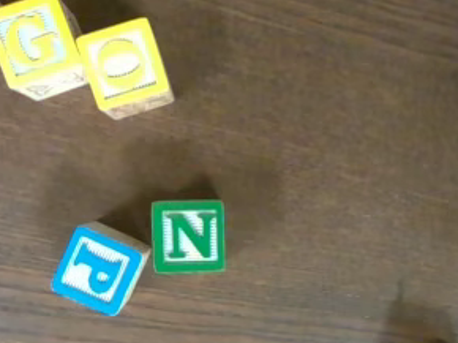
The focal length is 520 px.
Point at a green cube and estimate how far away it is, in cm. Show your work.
Pixel: (188, 222)
Edges: (153, 237), (225, 237)
Span in pixels = 225 - 153 = 72 px
Real span: about 3.0 cm
Distance = focal length * real span / span in pixels = 520 * 3.0 / 72 = 21.7 cm
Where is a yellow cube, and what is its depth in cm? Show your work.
Pixel: (125, 71)
Edges: (89, 81), (159, 58)
Span in pixels = sqrt((159 - 89)^2 + (81 - 58)^2) = 74 px
Real span: about 3.0 cm
Distance = focal length * real span / span in pixels = 520 * 3.0 / 74 = 21.1 cm
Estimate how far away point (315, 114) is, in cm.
24.7
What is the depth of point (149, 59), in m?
0.208
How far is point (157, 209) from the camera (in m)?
0.215
